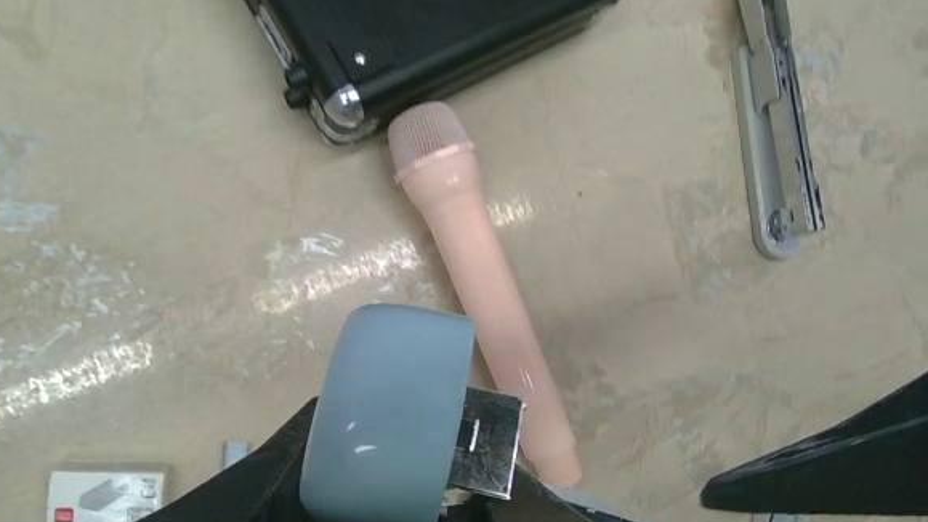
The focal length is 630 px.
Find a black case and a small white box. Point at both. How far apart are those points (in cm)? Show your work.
Black case: pixel (385, 15), depth ≈ 32.2 cm
Small white box: pixel (92, 497), depth ≈ 31.2 cm
Offset across the image ≈ 28.7 cm
Depth offset = 32.2 - 31.2 = 1.0 cm
Total distance = √(offset across the image² + depth offset²) = √(28.7² + 1.0²) = 28.7 cm
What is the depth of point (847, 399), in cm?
44.2
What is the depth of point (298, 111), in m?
0.369
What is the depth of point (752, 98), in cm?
43.4
